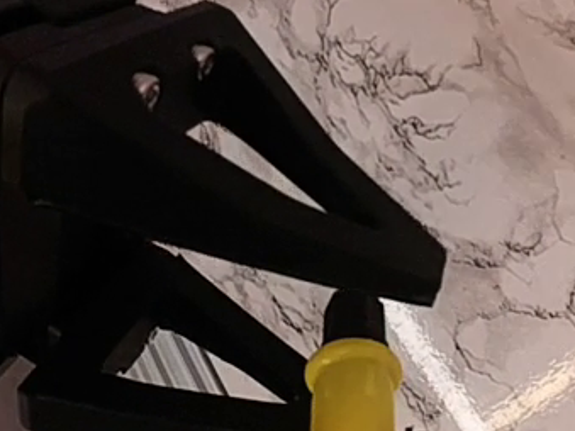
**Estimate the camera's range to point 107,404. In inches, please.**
4.9

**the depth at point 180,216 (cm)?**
9.3

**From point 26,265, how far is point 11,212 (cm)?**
1.7

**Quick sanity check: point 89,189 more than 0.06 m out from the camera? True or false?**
true

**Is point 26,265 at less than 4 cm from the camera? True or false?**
false

